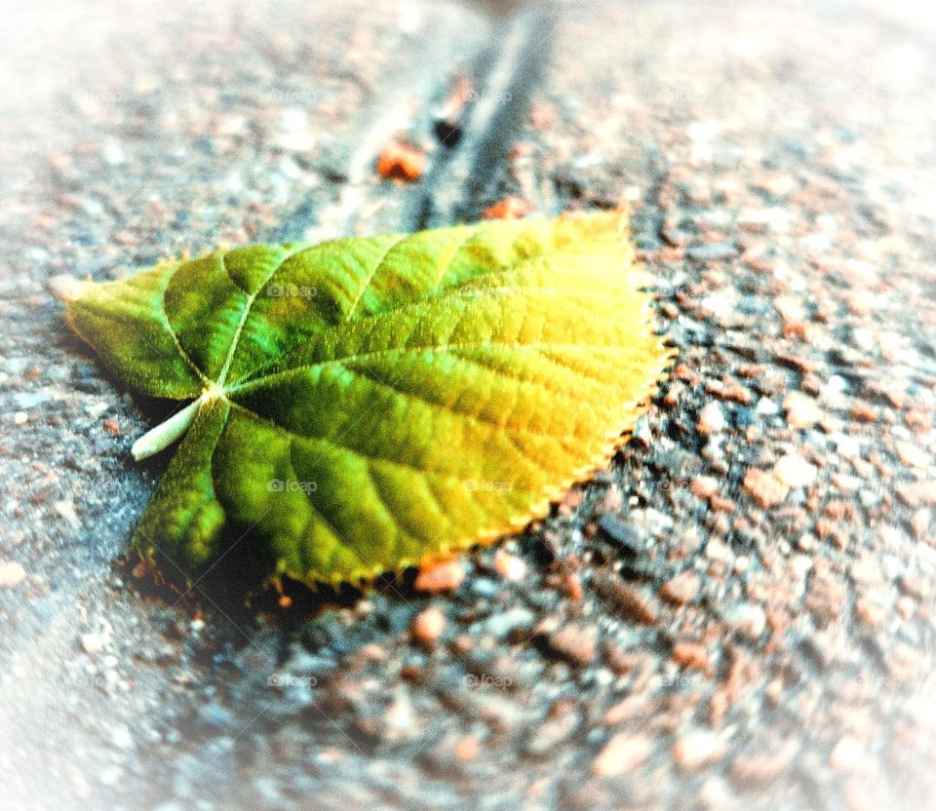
(1) Tell me: the small pebble @ (622, 754) or the spot at pixel (854, 280), which is nearer the camera?
Solution: small pebble @ (622, 754)
(2) Work out how far the leaf stem is from the camera's viewpoint. I need it in m. Digits only.
Solution: 0.108
(3) Estimate how far the leaf @ (375, 389) lies from the spot at pixel (40, 575) in the physical scene. I need it in m. Digits only.
Solution: 0.035
(4) Find the distance between the spot at pixel (40, 575) and the camera. I need it in m. Digits only.
Solution: 0.106
(5) Tell me the distance between the camera and the leaf @ (375, 389). I need it in m. Digits only.
Solution: 0.103
(6) Work out how far the spot at pixel (404, 257) is from the camera's viewpoint. I need it in m. Digits only.
Solution: 0.111
(7) Depth to the spot at pixel (611, 417), please. I need it in m. Digits only.
Solution: 0.103
